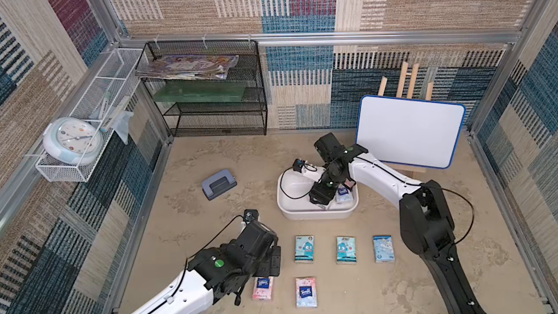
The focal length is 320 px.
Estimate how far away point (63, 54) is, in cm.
75.3
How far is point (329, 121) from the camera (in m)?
1.240
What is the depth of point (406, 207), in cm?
60.6
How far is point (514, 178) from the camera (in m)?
1.041
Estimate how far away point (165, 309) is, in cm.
47.7
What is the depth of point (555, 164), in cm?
86.9
